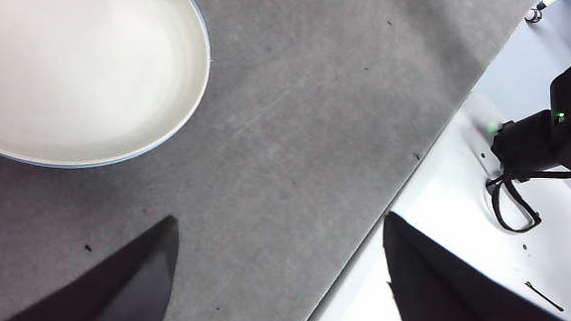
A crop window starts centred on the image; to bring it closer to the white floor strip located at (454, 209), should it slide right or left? Right.
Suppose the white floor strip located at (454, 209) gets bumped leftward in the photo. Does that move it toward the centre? Yes.
